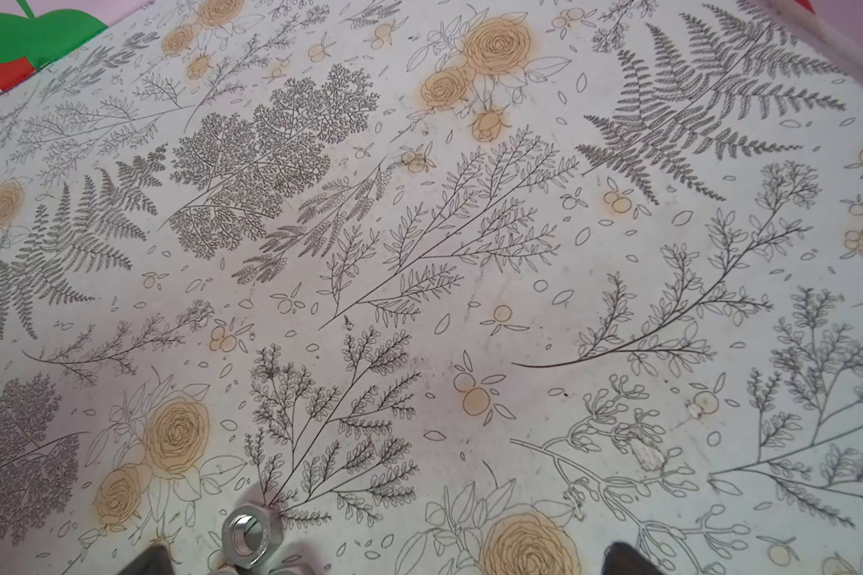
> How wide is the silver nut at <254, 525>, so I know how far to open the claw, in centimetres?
2.7 cm.
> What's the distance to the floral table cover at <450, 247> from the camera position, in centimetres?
23.5 cm.
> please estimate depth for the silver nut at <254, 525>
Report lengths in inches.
8.2 in.
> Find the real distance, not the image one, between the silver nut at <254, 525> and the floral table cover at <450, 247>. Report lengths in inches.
6.4 in.
